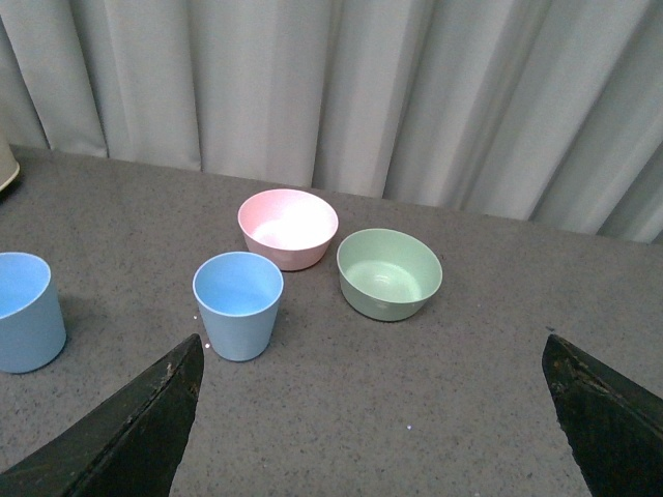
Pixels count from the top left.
- Is the green bowl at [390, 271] located on the left relative to the gripper in this image? Write 1 for yes and 0 for no.
- 0
- How far in the gripper's pointing direction does the green bowl lie beyond the fingertips? A rough figure will do.
- 35 centimeters
